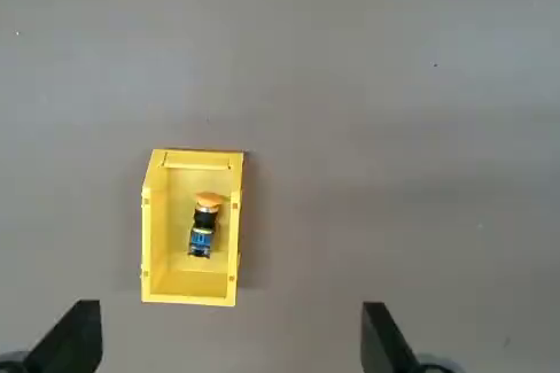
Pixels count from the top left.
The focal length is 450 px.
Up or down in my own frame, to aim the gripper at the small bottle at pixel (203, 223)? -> For pointing at the small bottle at pixel (203, 223), the required vertical shift in the tool frame is down.
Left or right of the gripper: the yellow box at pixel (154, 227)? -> Hmm, left.
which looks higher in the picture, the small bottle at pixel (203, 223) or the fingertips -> The small bottle at pixel (203, 223) is higher in the picture.
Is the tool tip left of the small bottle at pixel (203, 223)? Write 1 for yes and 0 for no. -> 0
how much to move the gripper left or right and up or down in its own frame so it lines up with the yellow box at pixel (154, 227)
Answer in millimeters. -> The alignment correction needed for the yellow box at pixel (154, 227) in gripper coordinates is 125 millimeters to the left and 76 millimeters down.
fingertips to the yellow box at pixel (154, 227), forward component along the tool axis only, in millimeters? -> The yellow box at pixel (154, 227) is 381 millimeters ahead.
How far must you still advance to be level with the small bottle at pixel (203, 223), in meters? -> The small bottle at pixel (203, 223) is 0.398 meters ahead.
